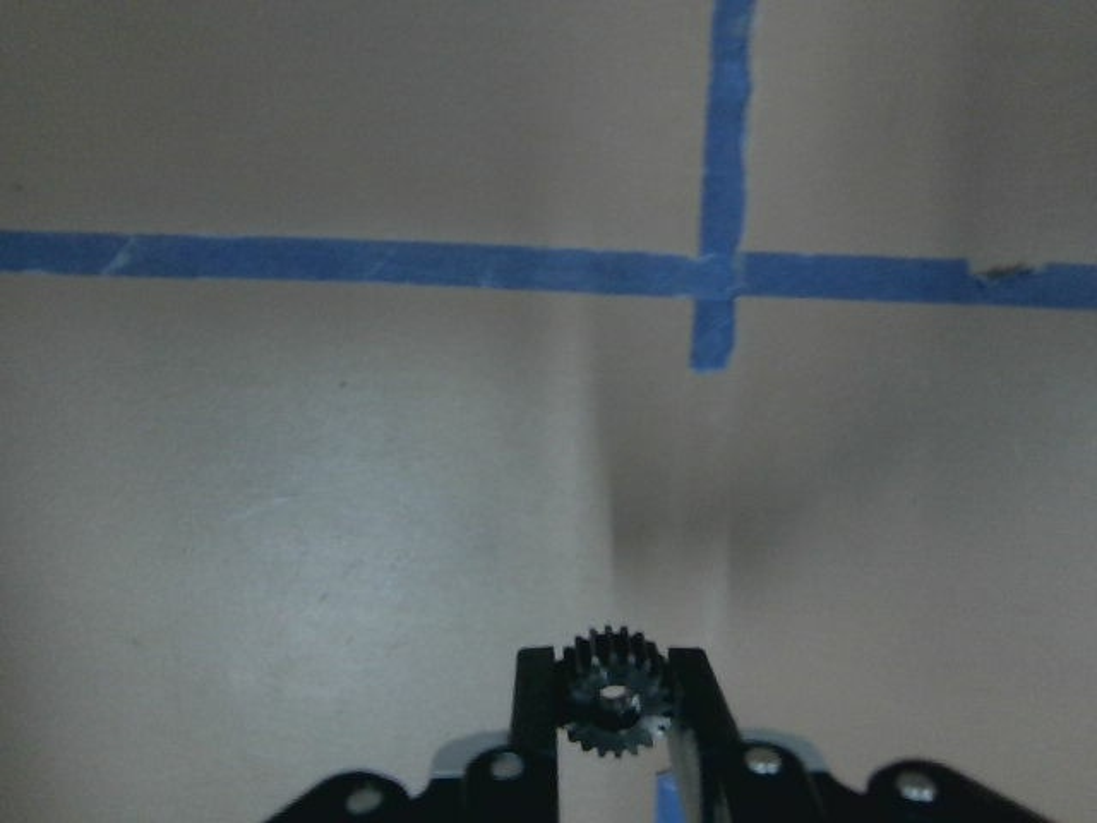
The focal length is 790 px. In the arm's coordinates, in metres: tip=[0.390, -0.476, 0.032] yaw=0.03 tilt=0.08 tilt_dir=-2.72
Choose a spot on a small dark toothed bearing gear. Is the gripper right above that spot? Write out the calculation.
Small dark toothed bearing gear: at (612, 695)
Spot straight below the gripper: (612, 703)
Offset right in the image ≈ 0.000 m
Offset up in the image ≈ 0.007 m
Image right, in the arm's axes = (cos(yaw), sin(yaw)) = (cos(0.03), sin(0.03)) = (1.000, 0.030)
Image up, in the arm's axes = (-sin(yaw), cos(yaw)) = (-0.030, 1.000)
Move = offset right · image right + offset up · image up = 0.000 · (1.000, 0.030) + 0.007 · (-0.030, 1.000) = (0.000, 0.007) m
Target = tip + move = (0.390, -0.476) + (0.000, 0.007) = (0.390, -0.469) m
Distance to move = √(0.000² + 0.007²) = 0.007 m
Lined up (within 0.02 m)? 0.007 < 0.02, so yes
